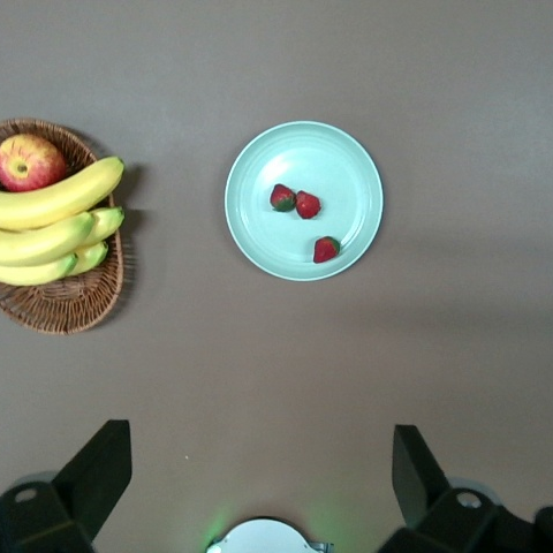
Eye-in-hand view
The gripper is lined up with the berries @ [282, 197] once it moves 0 mm to the right and 131 mm up.
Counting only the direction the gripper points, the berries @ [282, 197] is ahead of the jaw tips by 401 mm.
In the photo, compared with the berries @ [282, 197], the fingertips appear lower.
